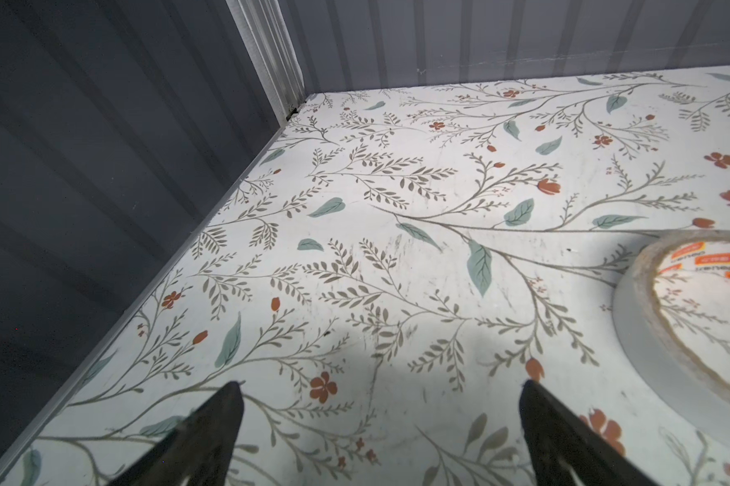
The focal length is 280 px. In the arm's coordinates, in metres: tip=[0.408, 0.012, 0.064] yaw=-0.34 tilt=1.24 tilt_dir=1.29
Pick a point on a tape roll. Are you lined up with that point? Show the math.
Tape roll: pixel (696, 302)
Going straight down, the gripper lands at: (397, 434)
Offset right in the picture ≈ 0.157 m
Offset up in the picture ≈ 0.046 m
Picture right, in the arm's axes = (cos(yaw), sin(yaw)) = (cos(-0.34), sin(-0.34)) = (0.943, -0.333)
Picture up, in the arm's axes = (-sin(yaw), cos(yaw)) = (0.333, 0.943)
Move = offset right × picture right + offset up × picture up = 0.157 × (0.943, -0.333) + 0.046 × (0.333, 0.943) = (0.163, -0.009) m
Target = tip + move = (0.408, 0.012) + (0.163, -0.009) = (0.571, 0.003) m
Distance to move = √(0.163² + (-0.009)²) = 0.163 m
Lined up (within 0.02 m)? 0.163 ≥ 0.02, so no
